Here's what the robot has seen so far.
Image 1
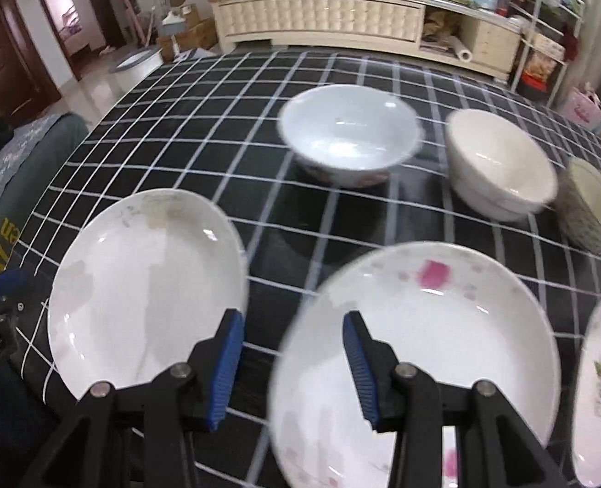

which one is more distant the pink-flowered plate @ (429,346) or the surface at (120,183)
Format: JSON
{"answer": "surface at (120,183)"}
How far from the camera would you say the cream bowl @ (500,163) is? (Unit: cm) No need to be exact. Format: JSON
{"answer_cm": 21}
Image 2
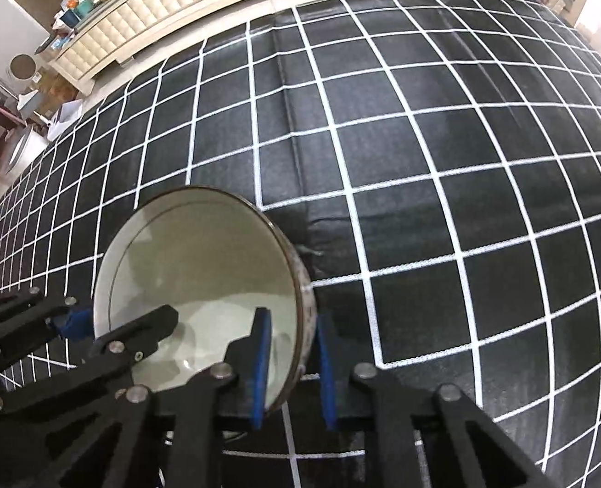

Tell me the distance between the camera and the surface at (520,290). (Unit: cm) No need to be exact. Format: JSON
{"answer_cm": 11}
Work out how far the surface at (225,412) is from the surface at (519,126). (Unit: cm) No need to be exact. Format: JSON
{"answer_cm": 22}
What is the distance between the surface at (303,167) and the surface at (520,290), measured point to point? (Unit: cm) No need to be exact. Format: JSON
{"answer_cm": 14}
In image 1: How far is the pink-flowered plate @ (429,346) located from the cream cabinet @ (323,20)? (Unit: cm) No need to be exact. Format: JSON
{"answer_cm": 156}
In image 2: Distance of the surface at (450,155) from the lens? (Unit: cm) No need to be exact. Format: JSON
{"answer_cm": 14}
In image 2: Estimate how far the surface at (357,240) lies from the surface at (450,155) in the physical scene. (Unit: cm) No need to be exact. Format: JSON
{"answer_cm": 8}
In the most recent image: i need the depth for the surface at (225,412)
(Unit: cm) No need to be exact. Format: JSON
{"answer_cm": 6}
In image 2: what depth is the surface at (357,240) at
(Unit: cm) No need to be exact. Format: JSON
{"answer_cm": 14}
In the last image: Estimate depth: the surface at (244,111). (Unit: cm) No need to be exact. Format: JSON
{"answer_cm": 18}
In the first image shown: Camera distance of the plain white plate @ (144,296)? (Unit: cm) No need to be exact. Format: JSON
{"answer_cm": 18}
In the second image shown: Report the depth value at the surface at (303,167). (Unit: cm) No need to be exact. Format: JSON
{"answer_cm": 16}
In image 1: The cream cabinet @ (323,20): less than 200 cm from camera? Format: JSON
{"answer": true}
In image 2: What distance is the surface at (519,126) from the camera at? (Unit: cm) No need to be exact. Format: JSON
{"answer_cm": 13}
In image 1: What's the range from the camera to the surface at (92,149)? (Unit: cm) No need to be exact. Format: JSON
{"answer_cm": 31}
